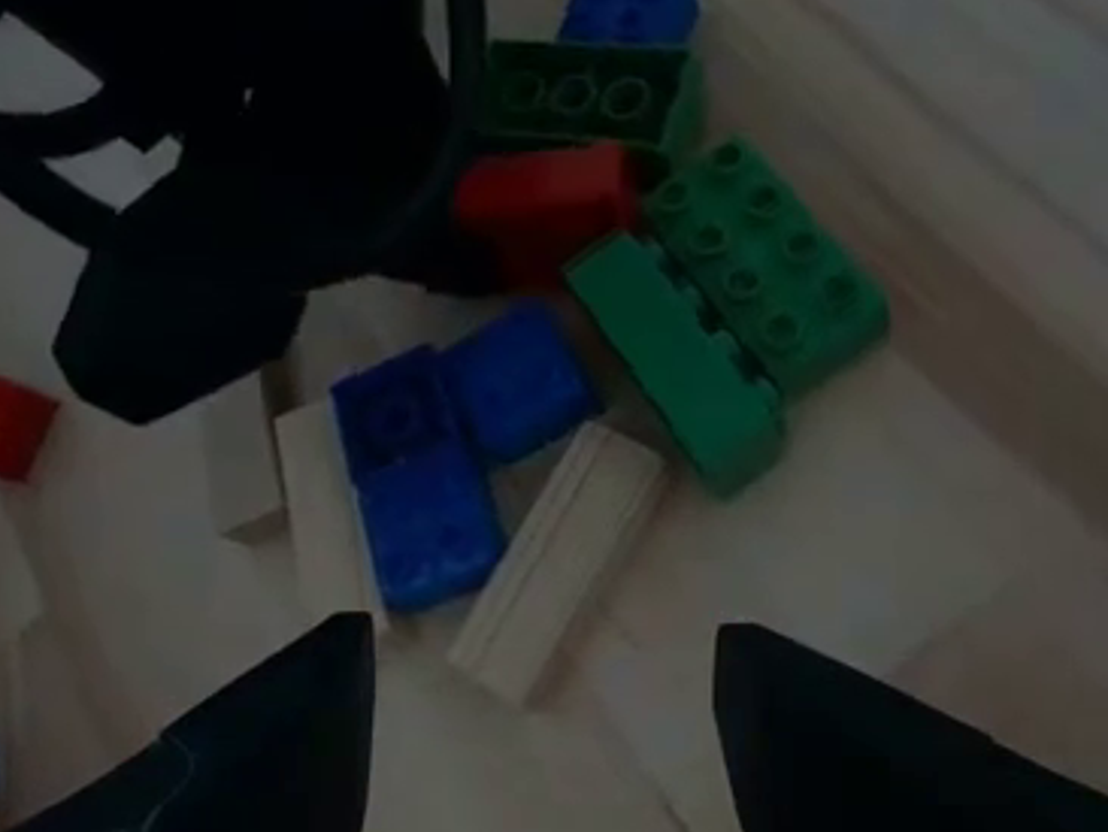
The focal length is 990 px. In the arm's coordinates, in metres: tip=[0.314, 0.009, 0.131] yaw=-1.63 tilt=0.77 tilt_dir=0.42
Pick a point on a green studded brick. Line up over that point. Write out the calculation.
Green studded brick: at (800, 307)
Where the gripper would land: (756, 729)
Gap right in the image ≈ 0.021 m
Gap up in the image ≈ 0.096 m
Image right, in the arm's axes = (cos(yaw), sin(yaw)) = (cos(-1.63), sin(-1.63)) = (-0.059, -0.998)
Image up, in the arm's axes = (-sin(yaw), cos(yaw)) = (0.998, -0.059)
Move = gap right × image right + gap up × image up = 0.021 × (-0.059, -0.998) + 0.096 × (0.998, -0.059) = (0.095, -0.027) m
Target = tip + move = (0.314, 0.009) + (0.095, -0.027) = (0.409, -0.018) m
Distance to move = √(0.095² + (-0.027)²) = 0.099 m
Lined up to begin with (within 0.02 m)? 0.099 ≥ 0.02, so no
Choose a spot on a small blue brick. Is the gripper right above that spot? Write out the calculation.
Small blue brick: at (631, 7)
Where the gripper would land: (756, 729)
Gap right in the image ≈ -0.015 m
Gap up in the image ≈ 0.198 m
Image right, in the arm's axes = (cos(yaw), sin(yaw)) = (cos(-1.63), sin(-1.63)) = (-0.059, -0.998)
Image up, in the arm's axes = (-sin(yaw), cos(yaw)) = (0.998, -0.059)
Move = gap right × image right + gap up × image up = -0.015 × (-0.059, -0.998) + 0.198 × (0.998, -0.059) = (0.198, 0.003) m
Target = tip + move = (0.314, 0.009) + (0.198, 0.003) = (0.512, 0.012) m
Distance to move = √(0.198² + 0.003²) = 0.198 m
Lined up (within 0.02 m)? 0.198 ≥ 0.02, so no
